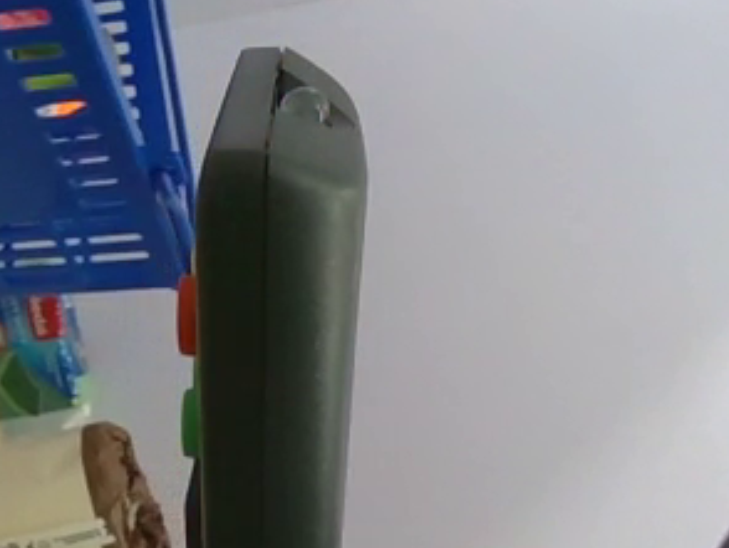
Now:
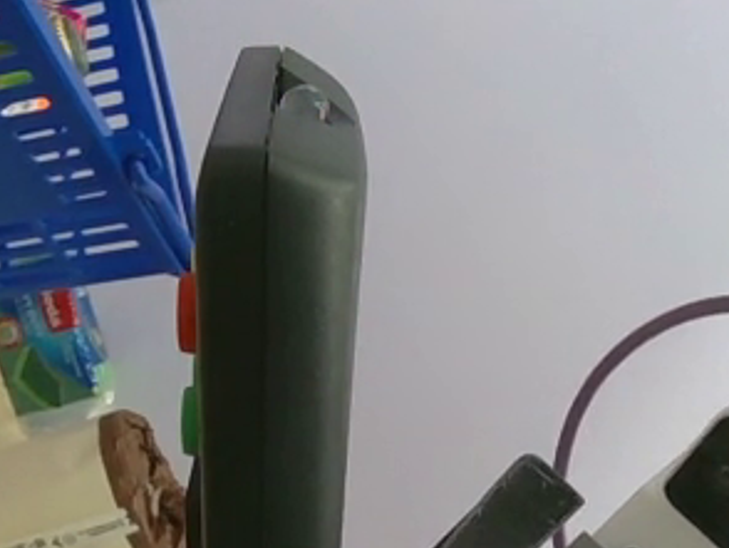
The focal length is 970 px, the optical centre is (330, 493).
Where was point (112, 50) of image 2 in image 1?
[132, 67]
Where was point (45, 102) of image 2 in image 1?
[83, 107]
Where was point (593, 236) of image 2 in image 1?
[571, 293]
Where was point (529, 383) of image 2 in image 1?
[501, 428]
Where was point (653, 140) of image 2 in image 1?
[633, 206]
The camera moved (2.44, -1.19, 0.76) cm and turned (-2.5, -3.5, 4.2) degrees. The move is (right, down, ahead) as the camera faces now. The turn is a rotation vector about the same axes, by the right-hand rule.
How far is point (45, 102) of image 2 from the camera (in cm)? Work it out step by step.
Match in image 1: (83, 107)
Lens distortion: small
With the camera's turn undone = (83, 107) rotated by (2.5, 3.5, -4.2) degrees = (112, 80)
Shift in x = 112 − 45 = 67 px
Pixels from centre = 112 − 330 = -218 px
Depth = (focal length × move right − pixels from centre × move ahead) / shift = (970 × 2.44 − (-218) × 0.76) / 67 = (2366.8 − (-165.68)) / 67 = 2532.48 / 67 = 37.8 cm
